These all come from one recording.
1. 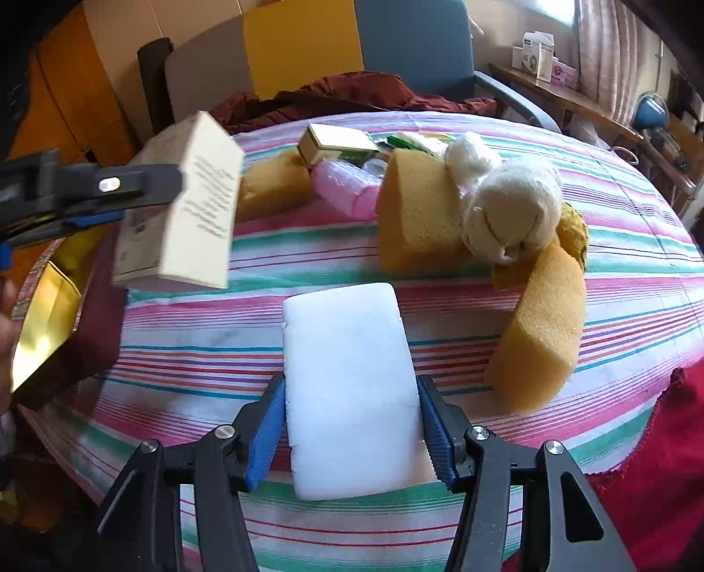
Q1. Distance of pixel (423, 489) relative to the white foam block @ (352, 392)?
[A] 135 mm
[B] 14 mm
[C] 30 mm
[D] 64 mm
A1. D

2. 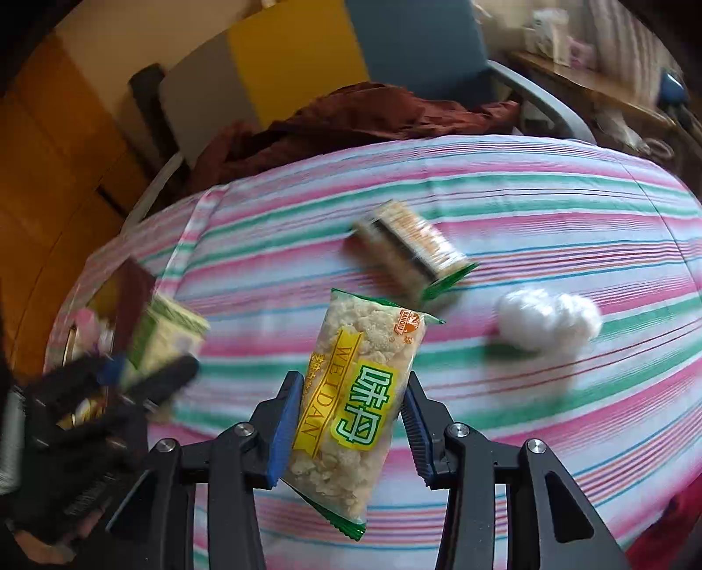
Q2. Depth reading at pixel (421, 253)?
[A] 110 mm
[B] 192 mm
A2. B

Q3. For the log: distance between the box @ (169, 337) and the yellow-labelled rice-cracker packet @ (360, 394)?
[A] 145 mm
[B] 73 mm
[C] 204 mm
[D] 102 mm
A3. D

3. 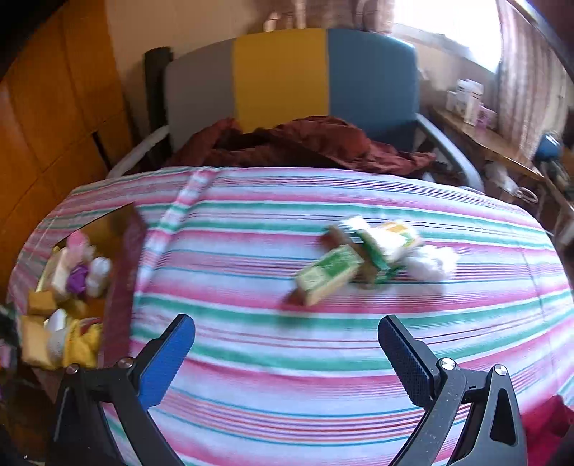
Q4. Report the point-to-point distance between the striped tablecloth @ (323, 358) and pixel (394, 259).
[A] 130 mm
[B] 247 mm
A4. A

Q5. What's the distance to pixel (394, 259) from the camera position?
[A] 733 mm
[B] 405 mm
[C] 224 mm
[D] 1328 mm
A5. C

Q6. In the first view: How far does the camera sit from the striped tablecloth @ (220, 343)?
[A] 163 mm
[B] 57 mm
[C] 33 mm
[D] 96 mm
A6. A

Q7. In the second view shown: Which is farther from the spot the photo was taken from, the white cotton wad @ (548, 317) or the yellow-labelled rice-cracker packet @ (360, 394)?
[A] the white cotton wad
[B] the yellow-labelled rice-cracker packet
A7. A

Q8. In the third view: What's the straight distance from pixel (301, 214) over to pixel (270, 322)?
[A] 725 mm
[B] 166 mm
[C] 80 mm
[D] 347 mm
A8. B

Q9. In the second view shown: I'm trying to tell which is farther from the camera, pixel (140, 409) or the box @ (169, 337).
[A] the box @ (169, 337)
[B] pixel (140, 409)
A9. A

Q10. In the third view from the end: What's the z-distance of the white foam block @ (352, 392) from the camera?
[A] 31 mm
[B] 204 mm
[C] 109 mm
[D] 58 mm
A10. C

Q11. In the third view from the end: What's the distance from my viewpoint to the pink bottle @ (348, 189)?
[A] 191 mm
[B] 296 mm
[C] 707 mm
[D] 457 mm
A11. A

